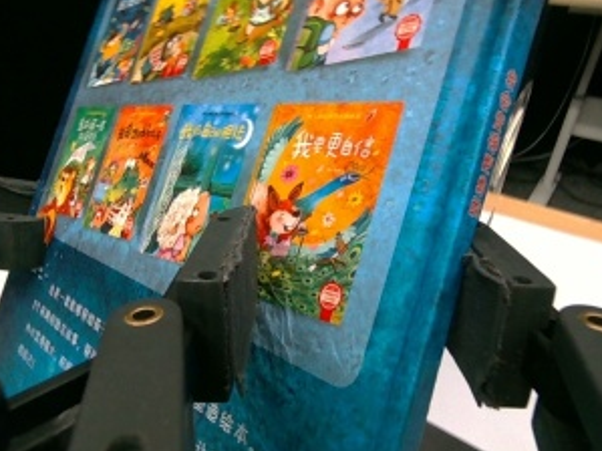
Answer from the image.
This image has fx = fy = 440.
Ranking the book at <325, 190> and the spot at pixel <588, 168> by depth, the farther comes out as the spot at pixel <588, 168>.
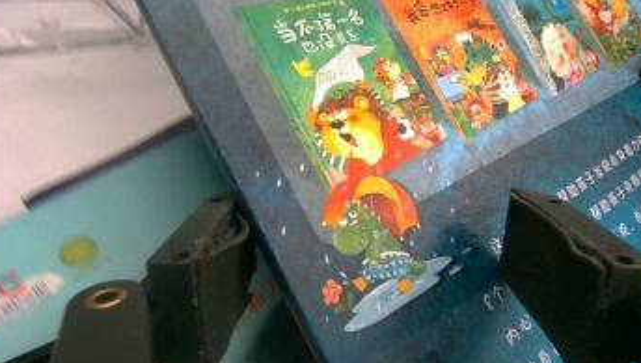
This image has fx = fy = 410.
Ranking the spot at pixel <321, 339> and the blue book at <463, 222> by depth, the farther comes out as the blue book at <463, 222>.
